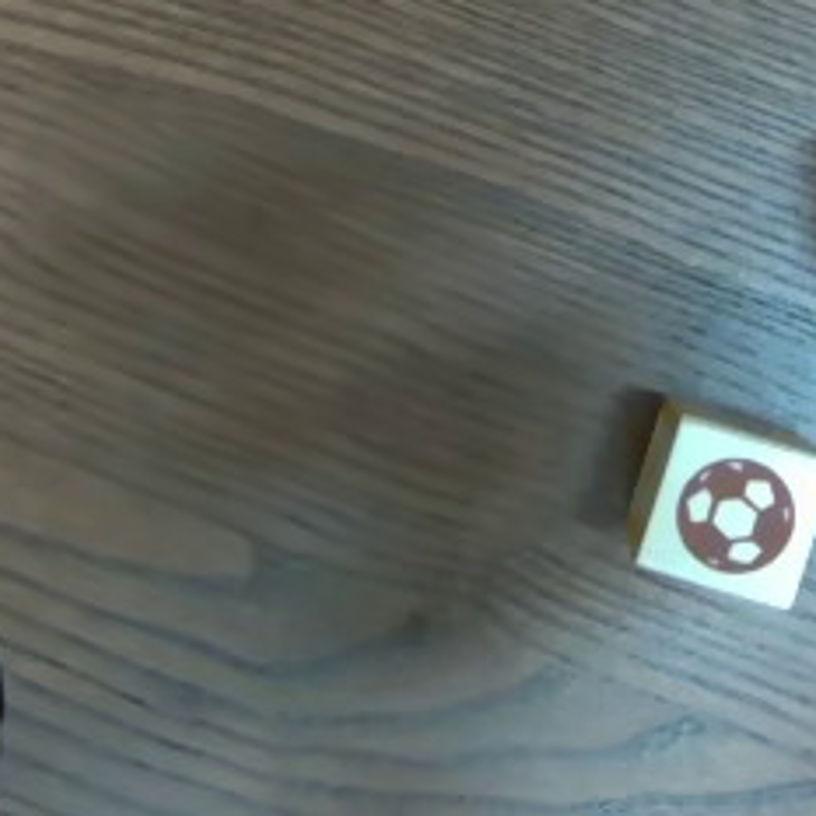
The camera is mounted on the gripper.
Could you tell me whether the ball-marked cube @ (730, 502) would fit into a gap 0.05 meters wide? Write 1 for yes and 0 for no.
1
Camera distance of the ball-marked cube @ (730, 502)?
Roughly 8.3 inches from the viewpoint.
